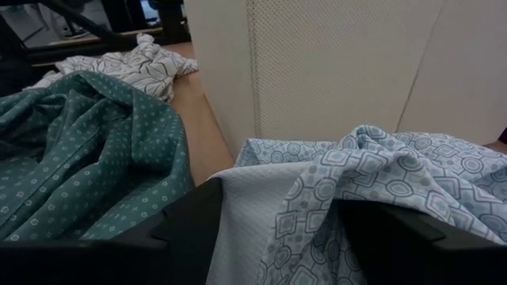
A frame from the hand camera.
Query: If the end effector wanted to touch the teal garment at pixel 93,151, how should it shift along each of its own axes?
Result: left by 0.144 m; down by 0.024 m; forward by 0.096 m
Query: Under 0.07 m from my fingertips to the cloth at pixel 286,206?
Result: yes
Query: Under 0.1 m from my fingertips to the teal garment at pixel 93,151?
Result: no
